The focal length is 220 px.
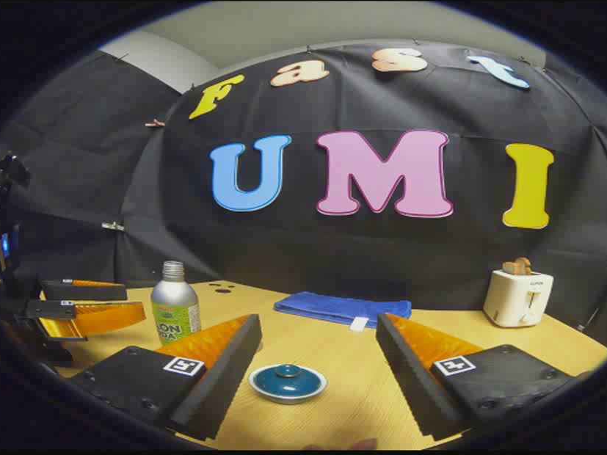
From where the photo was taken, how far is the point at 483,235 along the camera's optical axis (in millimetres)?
397

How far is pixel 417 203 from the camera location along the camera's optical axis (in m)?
0.475

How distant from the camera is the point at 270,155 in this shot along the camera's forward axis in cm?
63.2

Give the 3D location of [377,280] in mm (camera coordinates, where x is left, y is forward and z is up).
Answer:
(-194, 548, -157)

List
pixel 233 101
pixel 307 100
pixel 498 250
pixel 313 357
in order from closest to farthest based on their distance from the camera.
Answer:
pixel 313 357, pixel 498 250, pixel 307 100, pixel 233 101

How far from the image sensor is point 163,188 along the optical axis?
2.386 ft

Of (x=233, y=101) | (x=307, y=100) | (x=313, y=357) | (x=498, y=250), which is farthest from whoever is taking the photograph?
(x=233, y=101)

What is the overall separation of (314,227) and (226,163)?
40.9 cm

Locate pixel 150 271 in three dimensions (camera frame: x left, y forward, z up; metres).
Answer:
(0.644, 0.733, -0.191)

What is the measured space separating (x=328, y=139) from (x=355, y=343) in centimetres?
55.1

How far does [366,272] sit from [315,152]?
1.281 feet

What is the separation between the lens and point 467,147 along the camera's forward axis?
0.385 m

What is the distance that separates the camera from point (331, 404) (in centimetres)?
16.9

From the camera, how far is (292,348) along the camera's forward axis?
32.9 cm

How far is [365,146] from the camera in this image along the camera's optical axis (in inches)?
20.14

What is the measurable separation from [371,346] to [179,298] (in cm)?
33.0

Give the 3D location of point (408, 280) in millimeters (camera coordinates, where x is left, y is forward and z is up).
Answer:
(-268, 508, -151)

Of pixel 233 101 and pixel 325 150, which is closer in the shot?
pixel 325 150

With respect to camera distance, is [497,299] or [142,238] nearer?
[497,299]

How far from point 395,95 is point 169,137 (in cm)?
82.3

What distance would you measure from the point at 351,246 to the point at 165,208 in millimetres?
718

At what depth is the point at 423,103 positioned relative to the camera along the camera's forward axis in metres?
0.418

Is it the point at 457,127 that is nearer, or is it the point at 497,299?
the point at 497,299
